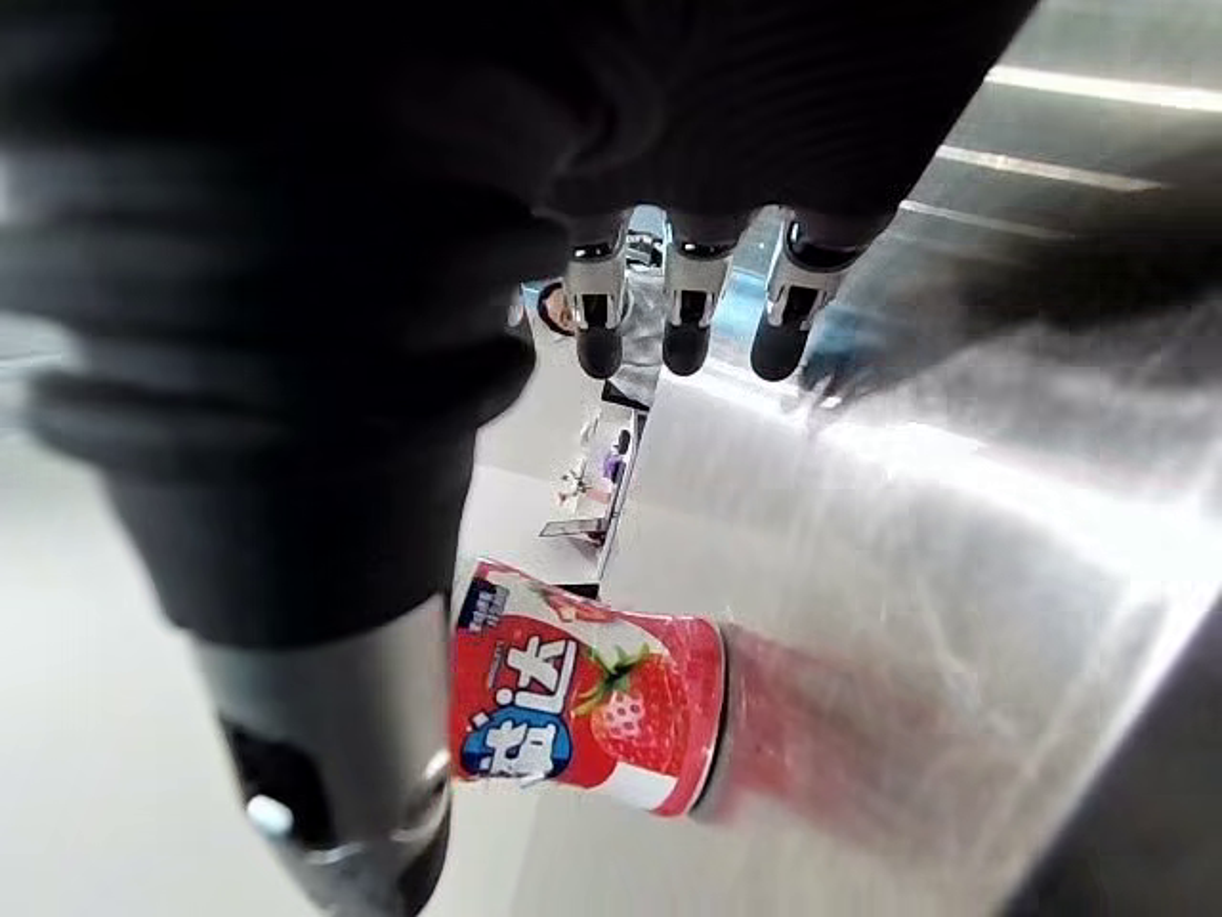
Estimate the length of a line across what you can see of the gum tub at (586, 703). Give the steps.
Real size: about 5.6 cm
Edges: (572, 786), (603, 606)
Size in pixels = sqrt((603 - 572)^2 + (786 - 606)^2) = 183 px
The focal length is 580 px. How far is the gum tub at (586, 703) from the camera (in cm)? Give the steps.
Distance from the camera = focal length * real size / size in pixels = 580 * 5.6 / 183 = 17.7 cm
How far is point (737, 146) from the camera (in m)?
0.078
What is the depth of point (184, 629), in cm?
6.0
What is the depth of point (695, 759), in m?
0.180
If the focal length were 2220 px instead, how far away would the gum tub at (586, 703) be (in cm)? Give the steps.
Distance from the camera = focal length * real size / size in pixels = 2220 * 5.6 / 183 = 67.9 cm
